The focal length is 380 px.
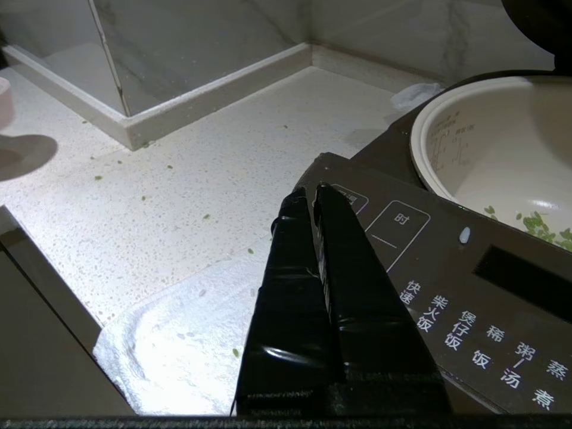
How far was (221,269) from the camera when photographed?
15.33 inches

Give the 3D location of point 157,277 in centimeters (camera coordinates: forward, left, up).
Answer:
(39.1, 13.3, -6.5)

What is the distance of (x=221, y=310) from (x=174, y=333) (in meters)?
0.045

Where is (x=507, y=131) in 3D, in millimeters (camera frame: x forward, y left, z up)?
(338, -197, 73)

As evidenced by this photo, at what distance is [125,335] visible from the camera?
33.6cm

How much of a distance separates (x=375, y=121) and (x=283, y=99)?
0.168 meters

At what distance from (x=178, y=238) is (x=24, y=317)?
355 mm

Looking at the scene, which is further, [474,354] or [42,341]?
[42,341]

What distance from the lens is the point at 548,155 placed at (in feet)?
1.129

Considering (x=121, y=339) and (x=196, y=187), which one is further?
(x=196, y=187)

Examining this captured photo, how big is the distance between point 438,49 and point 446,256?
1.848 ft

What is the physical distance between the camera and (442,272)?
14.3 centimetres

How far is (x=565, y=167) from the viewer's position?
1.125ft

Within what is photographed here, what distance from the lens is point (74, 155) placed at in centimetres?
55.9

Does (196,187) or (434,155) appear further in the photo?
(196,187)

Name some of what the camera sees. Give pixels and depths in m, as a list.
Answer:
- cooker [500, 286]: 0.136 m
- open pot [560, 154]: 0.340 m

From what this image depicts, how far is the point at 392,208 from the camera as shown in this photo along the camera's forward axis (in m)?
0.169

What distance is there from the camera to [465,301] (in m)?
0.134
